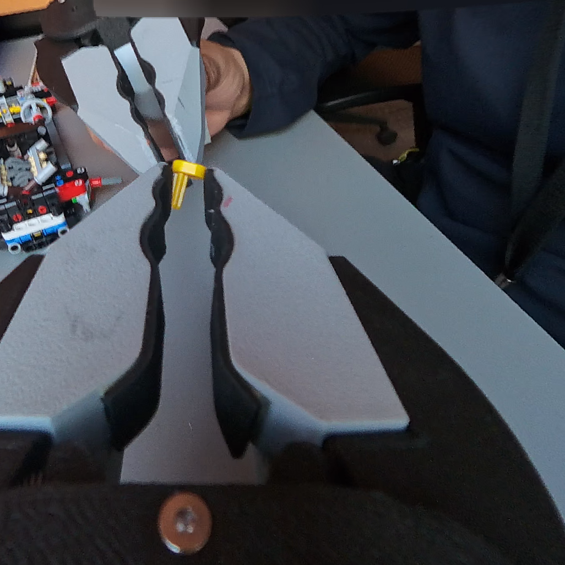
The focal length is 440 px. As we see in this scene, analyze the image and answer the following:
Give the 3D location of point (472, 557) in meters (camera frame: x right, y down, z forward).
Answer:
(0.019, 0.028, 0.059)

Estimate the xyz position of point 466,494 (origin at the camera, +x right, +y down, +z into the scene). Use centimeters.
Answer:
(2.1, 2.5, 6.7)

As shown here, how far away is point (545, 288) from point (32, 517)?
285 millimetres

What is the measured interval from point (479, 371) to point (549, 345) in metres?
0.036

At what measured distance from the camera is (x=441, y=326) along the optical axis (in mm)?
241

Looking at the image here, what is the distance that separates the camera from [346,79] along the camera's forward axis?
47.3 cm

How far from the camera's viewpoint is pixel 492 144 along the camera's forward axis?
299 millimetres

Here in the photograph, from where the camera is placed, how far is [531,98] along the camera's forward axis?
0.241 m

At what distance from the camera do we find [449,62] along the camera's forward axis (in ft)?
0.944

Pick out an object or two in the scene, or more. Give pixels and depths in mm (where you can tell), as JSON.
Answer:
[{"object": "small yellow T-shaped pin", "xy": [183, 182]}, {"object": "partly built brick car", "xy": [18, 170], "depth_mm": 271}]

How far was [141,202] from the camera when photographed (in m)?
0.105

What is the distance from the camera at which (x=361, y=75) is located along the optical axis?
47.7 cm

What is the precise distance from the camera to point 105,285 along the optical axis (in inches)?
3.26
